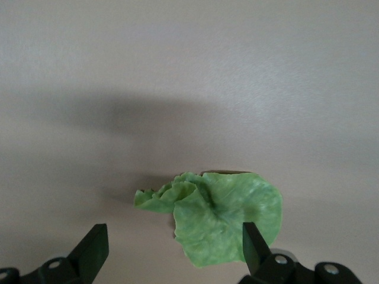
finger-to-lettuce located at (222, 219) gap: 3 in.
